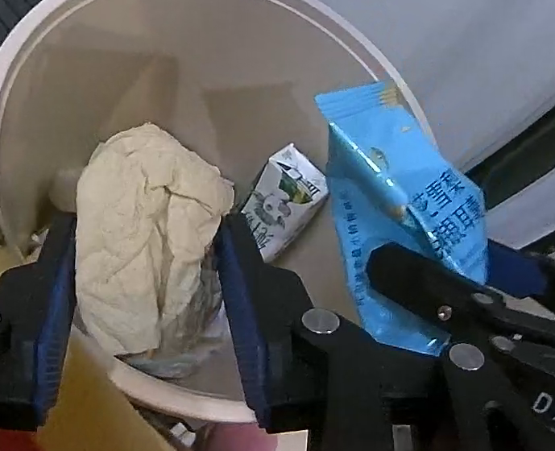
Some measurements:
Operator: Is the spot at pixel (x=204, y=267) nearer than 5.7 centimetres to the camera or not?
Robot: nope
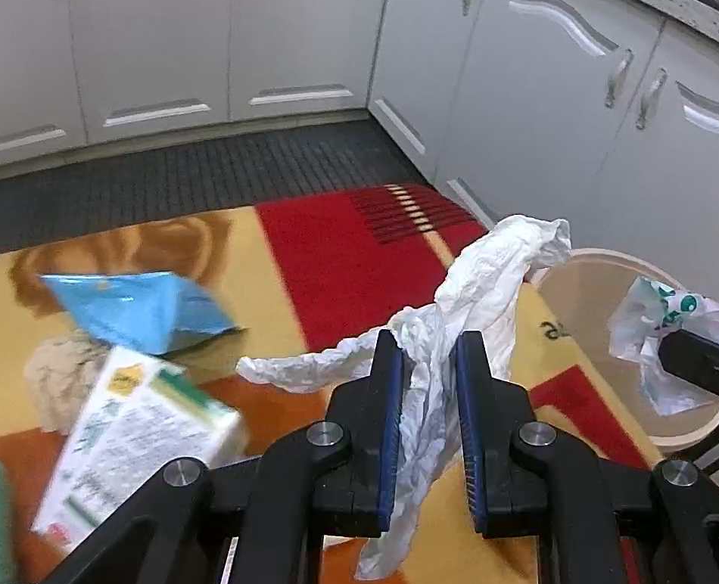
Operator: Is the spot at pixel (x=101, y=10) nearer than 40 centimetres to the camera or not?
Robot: nope
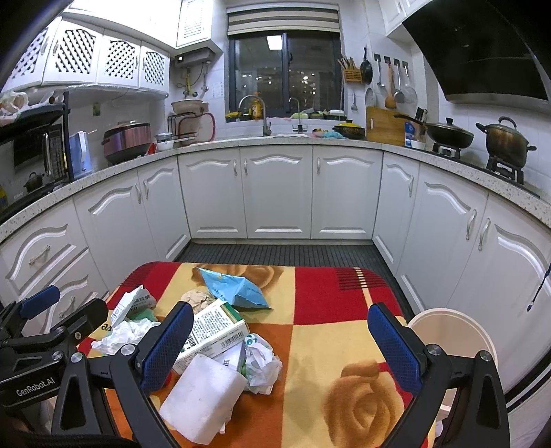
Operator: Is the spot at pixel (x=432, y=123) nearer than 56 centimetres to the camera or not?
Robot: nope
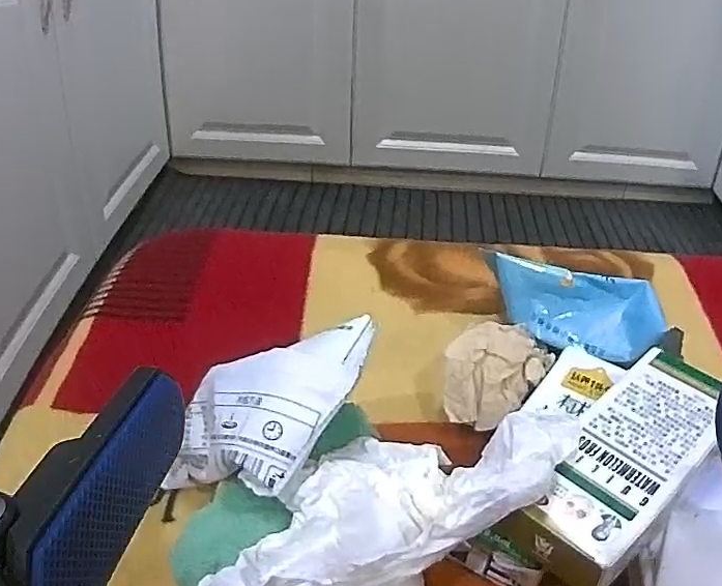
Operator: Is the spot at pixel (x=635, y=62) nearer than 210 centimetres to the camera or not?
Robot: yep
